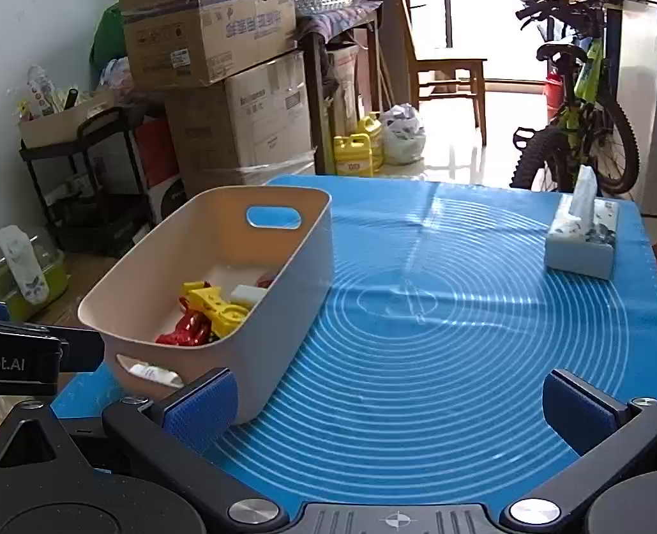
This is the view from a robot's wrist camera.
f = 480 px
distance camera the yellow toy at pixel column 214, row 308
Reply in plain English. The camera sees the yellow toy at pixel column 214, row 308 at a depth of 52.2 cm.
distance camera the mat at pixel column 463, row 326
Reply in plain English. The camera sees the mat at pixel column 463, row 326 at a depth of 50.8 cm.
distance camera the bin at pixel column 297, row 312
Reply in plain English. The camera sees the bin at pixel column 297, row 312 at a depth of 48.6 cm.
